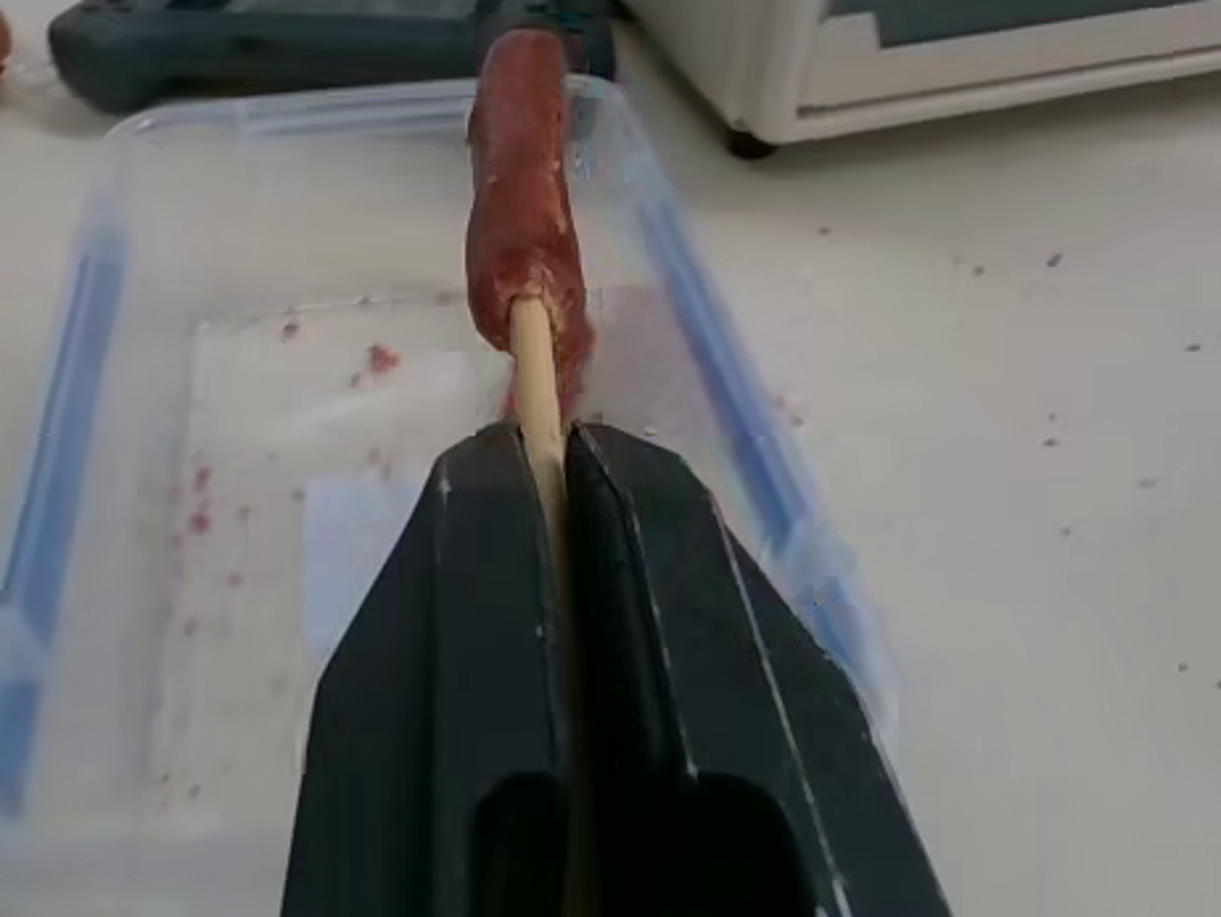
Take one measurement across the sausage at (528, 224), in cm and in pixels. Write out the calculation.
Actual size ≈ 1.4 cm
Opposite edges: (469, 230), (572, 220)
Size in pixels = √((572 − 469)² + (230 − 220)²) = 103 px
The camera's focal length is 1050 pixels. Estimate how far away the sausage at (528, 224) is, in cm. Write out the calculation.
Distance from the camera = focal length × actual size ÷ size in pixels = 1050 × 1.4 ÷ 103 = 14.3 cm
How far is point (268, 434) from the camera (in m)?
0.282
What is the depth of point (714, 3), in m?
0.349
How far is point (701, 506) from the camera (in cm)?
7.6
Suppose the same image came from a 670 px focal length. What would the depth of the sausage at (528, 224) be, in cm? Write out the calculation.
Distance from the camera = focal length × actual size ÷ size in pixels = 670 × 1.4 ÷ 103 = 9.1 cm
